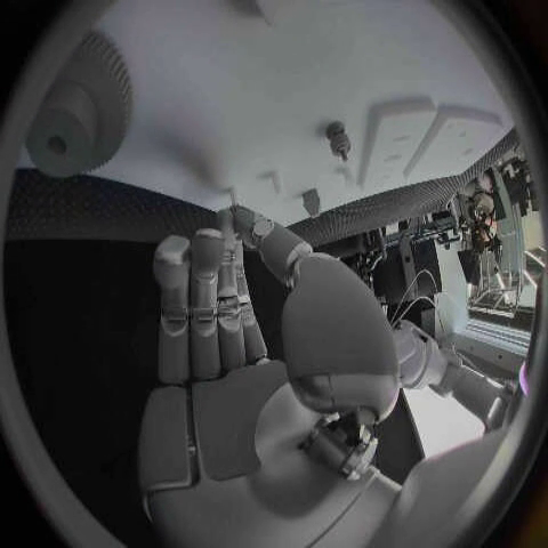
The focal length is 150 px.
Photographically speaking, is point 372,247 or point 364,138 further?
point 372,247

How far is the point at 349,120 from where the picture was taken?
0.247ft

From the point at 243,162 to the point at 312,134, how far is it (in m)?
0.052

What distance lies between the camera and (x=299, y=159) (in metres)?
0.111

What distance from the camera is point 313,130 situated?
8.4 centimetres

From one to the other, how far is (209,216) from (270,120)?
12.7 centimetres

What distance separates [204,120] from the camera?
0.203 ft

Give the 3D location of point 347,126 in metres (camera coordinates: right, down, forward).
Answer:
(0.054, -0.081, 0.080)

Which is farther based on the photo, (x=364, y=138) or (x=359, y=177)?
(x=359, y=177)

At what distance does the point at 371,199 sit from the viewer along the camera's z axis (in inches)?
8.85

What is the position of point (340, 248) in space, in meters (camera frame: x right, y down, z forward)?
(0.607, -0.169, 1.236)

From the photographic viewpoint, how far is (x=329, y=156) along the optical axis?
0.112m

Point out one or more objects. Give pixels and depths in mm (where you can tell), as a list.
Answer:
- gear [66, 114]
- peg [337, 137]: 80 mm

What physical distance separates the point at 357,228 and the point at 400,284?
761 millimetres

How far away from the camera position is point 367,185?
16.6 centimetres

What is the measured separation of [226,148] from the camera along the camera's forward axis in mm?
86

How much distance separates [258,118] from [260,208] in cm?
11.5

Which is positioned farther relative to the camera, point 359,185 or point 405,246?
point 405,246
